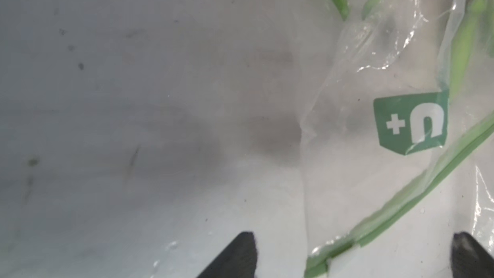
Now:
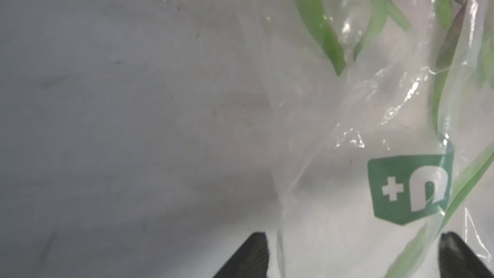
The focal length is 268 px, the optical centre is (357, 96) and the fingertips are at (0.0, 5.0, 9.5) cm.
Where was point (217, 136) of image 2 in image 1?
[250, 83]
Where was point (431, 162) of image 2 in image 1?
[429, 99]
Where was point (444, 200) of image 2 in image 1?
[442, 135]
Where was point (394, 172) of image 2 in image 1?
[396, 109]
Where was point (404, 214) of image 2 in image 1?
[406, 146]
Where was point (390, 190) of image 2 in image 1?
[393, 125]
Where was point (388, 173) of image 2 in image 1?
[391, 110]
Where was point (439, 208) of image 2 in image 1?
[438, 143]
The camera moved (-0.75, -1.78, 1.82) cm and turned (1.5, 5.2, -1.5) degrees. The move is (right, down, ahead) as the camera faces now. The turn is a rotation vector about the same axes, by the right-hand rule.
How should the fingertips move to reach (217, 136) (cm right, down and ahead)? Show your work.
Same point in image 1: (250, 83)
Lens distortion: small, but non-square pixels can throw off triangulation
Depth by eye ≈ 10.1 cm
Right of the camera = (x − centre x) × depth ÷ focal length = (217 − 357) × 10.1 ÷ 268 = -5.3 cm
Down from the camera = (y − centre y) × depth ÷ focal length = (136 − 96) × 10.1 ÷ 268 = 1.5 cm
From the fingertips = (right, down, depth) − fingertips = (-5.3, 1.5, 10.1) − (0.0, 5.0, 9.5) = (-5.3, -3.5, 0.6) cm
Between the fingers? no
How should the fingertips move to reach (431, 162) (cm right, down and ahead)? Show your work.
Same point in image 1: (429, 99)
Lens distortion: small, but non-square pixels can throw off triangulation
Depth by eye ≈ 10.1 cm
Right of the camera ≈ 2.8 cm
Down from the camera ≈ 2.3 cm
From the fingertips = (right, down, depth) − fingertips = (2.8, 2.3, 10.1) − (0.0, 5.0, 9.5) = (2.8, -2.7, 0.6) cm
Between the fingers? no
